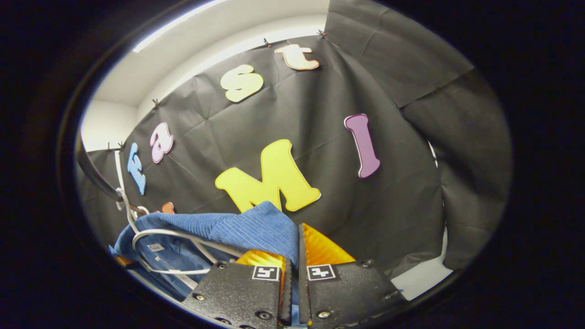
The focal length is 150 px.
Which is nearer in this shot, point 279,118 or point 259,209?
point 259,209

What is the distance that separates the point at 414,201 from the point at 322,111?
2.402 feet

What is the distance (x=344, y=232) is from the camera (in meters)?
0.594

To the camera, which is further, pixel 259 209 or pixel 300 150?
pixel 300 150

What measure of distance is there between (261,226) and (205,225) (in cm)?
5.3

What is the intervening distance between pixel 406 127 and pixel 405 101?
153 mm

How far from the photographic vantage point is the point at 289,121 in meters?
0.570

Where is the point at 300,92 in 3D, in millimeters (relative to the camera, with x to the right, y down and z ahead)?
(32, -383, 574)

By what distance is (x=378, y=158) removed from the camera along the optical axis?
0.589 metres

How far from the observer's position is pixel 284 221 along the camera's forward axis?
133 mm

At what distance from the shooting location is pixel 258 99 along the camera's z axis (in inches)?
22.61

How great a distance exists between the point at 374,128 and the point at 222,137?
686mm

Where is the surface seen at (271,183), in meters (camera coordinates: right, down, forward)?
(-0.085, 0.068, 0.545)

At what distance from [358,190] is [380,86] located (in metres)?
0.616

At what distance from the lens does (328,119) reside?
57.1 centimetres

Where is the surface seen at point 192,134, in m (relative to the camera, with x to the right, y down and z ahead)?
(-0.482, -0.181, 0.552)

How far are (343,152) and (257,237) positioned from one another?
53.5cm

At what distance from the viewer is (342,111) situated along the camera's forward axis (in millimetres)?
573

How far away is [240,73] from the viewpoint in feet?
1.900

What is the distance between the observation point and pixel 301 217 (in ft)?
1.820

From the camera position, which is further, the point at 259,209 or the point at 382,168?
the point at 382,168
